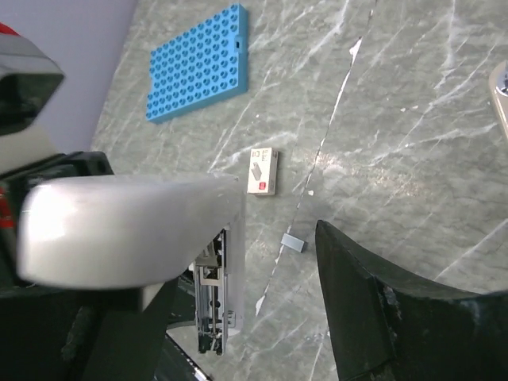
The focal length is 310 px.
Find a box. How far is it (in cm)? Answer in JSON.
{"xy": [263, 159], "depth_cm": 36.2}
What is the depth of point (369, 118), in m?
0.314
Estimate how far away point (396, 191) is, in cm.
28.9
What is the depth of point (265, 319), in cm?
34.6
